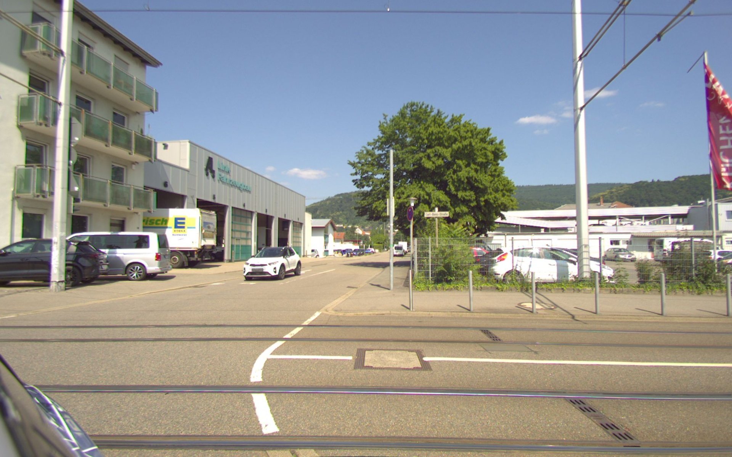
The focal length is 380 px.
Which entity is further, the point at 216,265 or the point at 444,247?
the point at 216,265

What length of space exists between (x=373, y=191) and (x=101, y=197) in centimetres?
1846

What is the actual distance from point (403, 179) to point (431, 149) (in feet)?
17.0

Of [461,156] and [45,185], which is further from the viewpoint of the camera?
[461,156]

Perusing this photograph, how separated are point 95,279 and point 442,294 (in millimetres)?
12548

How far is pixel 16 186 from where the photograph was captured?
14.7 meters

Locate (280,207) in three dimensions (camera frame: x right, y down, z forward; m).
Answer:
(-9.40, -2.23, 44.99)

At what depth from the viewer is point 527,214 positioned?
7280cm

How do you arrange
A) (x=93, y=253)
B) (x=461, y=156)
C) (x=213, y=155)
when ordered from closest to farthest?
(x=93, y=253)
(x=461, y=156)
(x=213, y=155)

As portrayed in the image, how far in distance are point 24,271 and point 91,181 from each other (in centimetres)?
591

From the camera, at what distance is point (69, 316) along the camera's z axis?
820 cm

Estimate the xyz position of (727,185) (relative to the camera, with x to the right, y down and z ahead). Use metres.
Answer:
(11.48, -1.26, 11.89)

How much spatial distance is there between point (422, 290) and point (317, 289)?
4253mm

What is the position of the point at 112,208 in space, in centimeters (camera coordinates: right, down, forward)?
(-1205, -89, 1849)

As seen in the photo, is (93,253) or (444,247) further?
(93,253)

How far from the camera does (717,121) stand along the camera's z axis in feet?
39.7

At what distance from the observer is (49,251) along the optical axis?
36.7ft

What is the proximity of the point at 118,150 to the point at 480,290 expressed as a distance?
1787 centimetres

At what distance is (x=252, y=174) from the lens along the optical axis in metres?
37.4

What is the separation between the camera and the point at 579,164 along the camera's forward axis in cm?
1165

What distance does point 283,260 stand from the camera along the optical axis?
18016 mm

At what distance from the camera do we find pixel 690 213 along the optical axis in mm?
65490

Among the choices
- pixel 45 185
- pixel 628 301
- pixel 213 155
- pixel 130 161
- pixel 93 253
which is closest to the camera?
pixel 628 301
